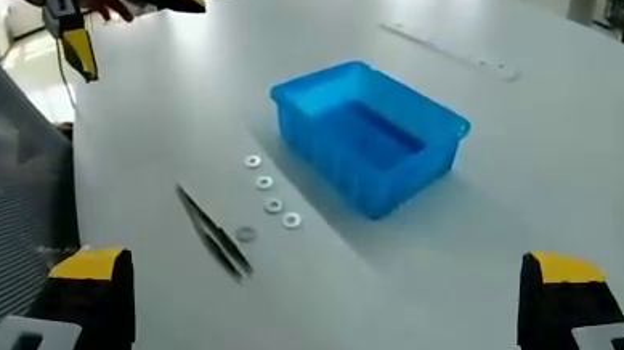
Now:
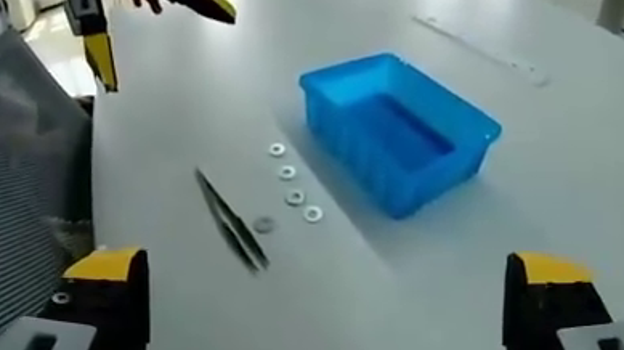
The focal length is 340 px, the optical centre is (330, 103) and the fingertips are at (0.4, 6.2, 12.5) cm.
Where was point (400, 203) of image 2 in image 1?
[376, 203]
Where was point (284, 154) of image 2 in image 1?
[260, 165]
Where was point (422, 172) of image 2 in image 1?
[395, 172]
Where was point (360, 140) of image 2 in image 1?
[333, 147]
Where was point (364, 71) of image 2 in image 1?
[334, 80]
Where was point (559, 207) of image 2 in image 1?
[535, 197]
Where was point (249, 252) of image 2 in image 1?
[232, 260]
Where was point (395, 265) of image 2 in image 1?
[376, 264]
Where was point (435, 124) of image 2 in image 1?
[407, 126]
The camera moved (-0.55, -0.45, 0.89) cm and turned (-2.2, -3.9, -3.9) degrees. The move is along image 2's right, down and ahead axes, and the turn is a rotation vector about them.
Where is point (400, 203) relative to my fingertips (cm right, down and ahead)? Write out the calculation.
In image 1: (376, 203)
Lens distortion: small
With the camera's turn undone = (376, 203) rotated by (2.2, 3.9, 3.9) degrees = (393, 194)
Disparity in y = 194 - 203 = -9 px, too small to triangulate
Depth ≈ 24.3 cm
Right of the camera ≈ 5.2 cm
Down from the camera ≈ 7.4 cm
From the fingertips = (right, down, depth) - fingertips = (5.2, 7.4, 24.3) - (0.4, 6.2, 12.5) = (4.8, 1.2, 11.8) cm
Would the fingertips close on that exact spot? no
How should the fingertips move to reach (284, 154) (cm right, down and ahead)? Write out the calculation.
In image 1: (260, 165)
Lens distortion: small
With the camera's turn undone = (260, 165) rotated by (2.2, 3.9, 3.9) degrees = (281, 147)
Disparity in y = 147 - 154 = -7 px, too small to triangulate
Depth ≈ 31.6 cm
Right of the camera = (x - centre x) · depth / focal length = (284 - 330) · 31.6 / 340 = -4.3 cm
Down from the camera = (y - centre y) · depth / focal length = (154 - 103) · 31.6 / 340 = 4.7 cm
From the fingertips = (right, down, depth) - fingertips = (-4.3, 4.7, 31.6) - (0.4, 6.2, 12.5) = (-4.7, -1.5, 19.1) cm
Would the fingertips close on that exact spot? no
